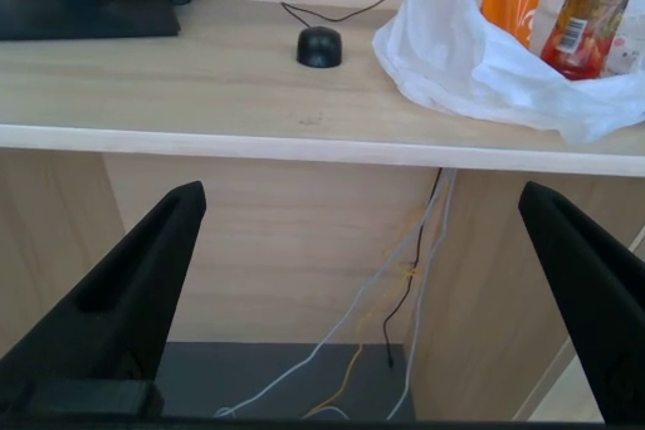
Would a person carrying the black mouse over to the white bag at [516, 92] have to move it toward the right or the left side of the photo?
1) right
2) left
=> 1
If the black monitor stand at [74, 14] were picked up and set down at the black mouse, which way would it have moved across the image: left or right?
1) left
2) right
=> 2
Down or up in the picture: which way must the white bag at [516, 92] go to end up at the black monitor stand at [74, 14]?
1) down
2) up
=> 2
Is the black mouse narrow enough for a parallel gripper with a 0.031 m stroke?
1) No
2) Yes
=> 1
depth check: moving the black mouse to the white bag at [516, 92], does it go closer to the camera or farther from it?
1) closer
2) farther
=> 1
